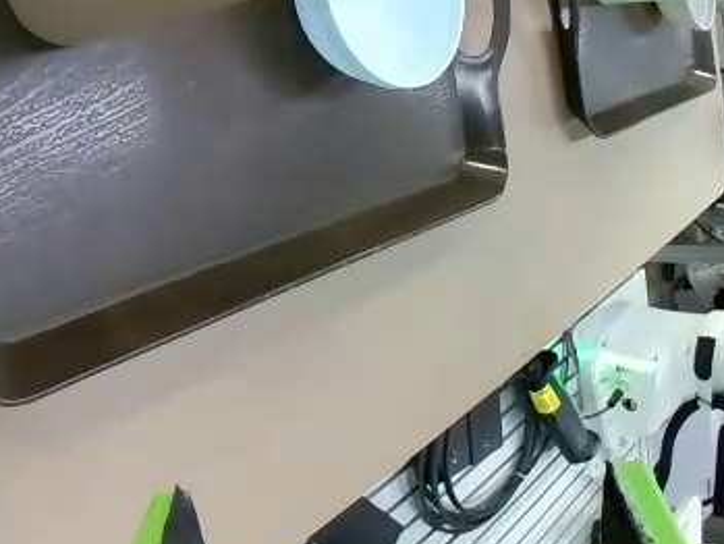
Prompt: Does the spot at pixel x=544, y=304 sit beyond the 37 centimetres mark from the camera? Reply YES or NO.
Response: YES

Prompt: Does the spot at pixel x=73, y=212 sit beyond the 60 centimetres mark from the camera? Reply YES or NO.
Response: NO

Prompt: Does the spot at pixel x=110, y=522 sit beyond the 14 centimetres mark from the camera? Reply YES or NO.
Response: YES

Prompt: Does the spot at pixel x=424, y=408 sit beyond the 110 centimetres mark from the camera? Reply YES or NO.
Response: NO

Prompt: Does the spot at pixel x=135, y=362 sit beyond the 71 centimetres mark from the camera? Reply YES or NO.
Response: NO

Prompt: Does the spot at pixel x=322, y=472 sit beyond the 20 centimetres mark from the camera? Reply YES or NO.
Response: YES

